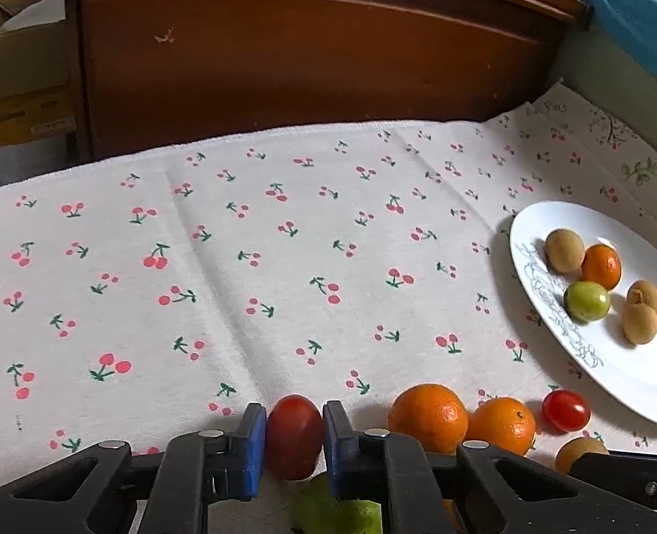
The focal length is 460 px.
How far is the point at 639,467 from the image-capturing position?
128 mm

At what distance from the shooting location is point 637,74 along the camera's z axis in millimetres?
328

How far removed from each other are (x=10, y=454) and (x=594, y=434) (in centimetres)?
26.9

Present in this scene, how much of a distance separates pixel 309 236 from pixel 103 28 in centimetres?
21.2

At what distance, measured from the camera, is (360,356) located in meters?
0.203

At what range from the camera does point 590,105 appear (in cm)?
38.2

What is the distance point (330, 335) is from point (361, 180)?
132 mm

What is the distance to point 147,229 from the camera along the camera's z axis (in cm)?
23.2

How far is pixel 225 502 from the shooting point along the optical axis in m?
0.142

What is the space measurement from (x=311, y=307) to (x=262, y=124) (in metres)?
0.210

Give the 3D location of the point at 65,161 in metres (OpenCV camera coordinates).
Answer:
(-0.292, -0.125, 0.442)

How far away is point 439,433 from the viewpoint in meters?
0.157

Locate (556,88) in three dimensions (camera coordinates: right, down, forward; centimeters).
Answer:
(23.8, -18.9, 40.7)

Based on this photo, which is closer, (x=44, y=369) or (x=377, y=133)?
(x=44, y=369)

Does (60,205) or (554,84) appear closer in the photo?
(60,205)

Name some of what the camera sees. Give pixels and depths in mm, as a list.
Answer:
- red cherry tomato (295, 442): 137 mm
- cherry-print cloth (176, 280): 212 mm

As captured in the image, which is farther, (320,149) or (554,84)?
(554,84)

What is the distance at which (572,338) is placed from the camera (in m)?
0.224
